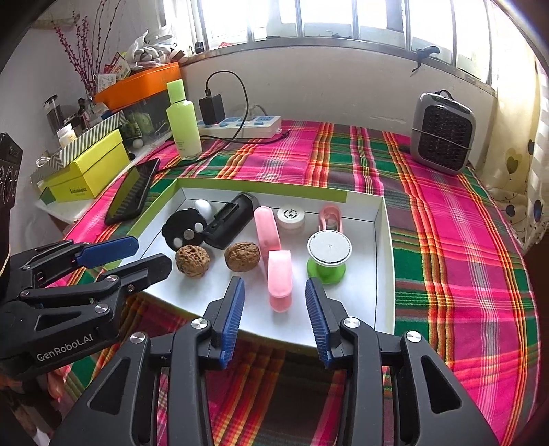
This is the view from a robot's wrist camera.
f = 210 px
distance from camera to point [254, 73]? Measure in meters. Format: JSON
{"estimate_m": 0.46}
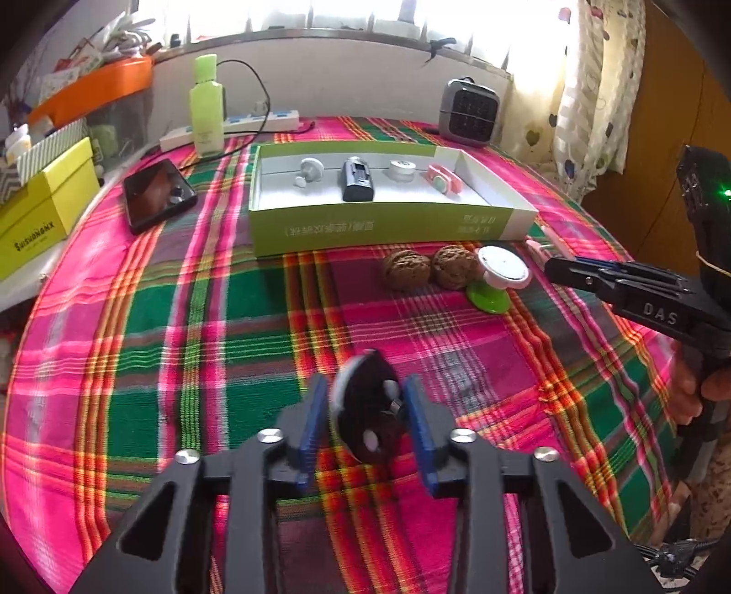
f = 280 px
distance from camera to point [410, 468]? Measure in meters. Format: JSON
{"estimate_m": 0.11}
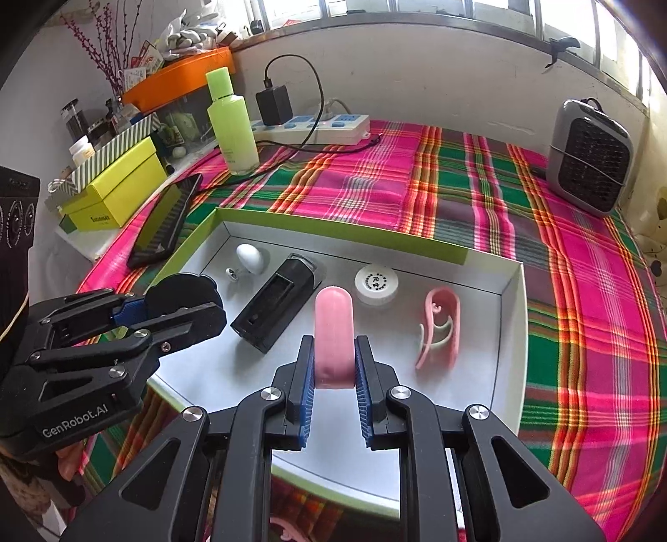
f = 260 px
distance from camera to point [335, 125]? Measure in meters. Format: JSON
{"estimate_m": 0.32}
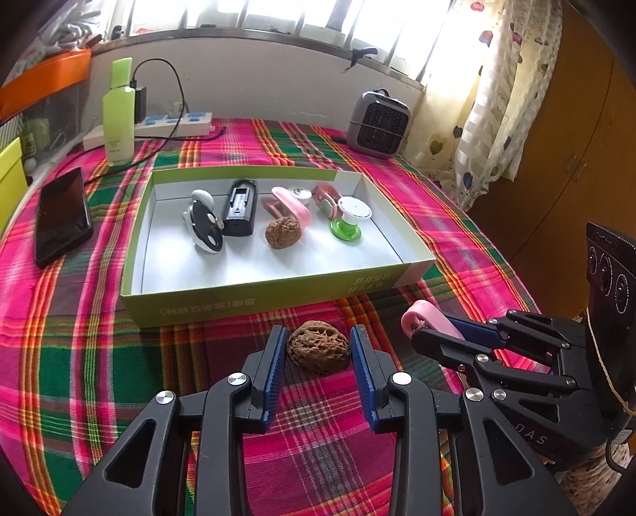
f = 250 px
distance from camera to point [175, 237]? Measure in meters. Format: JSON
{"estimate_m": 0.18}
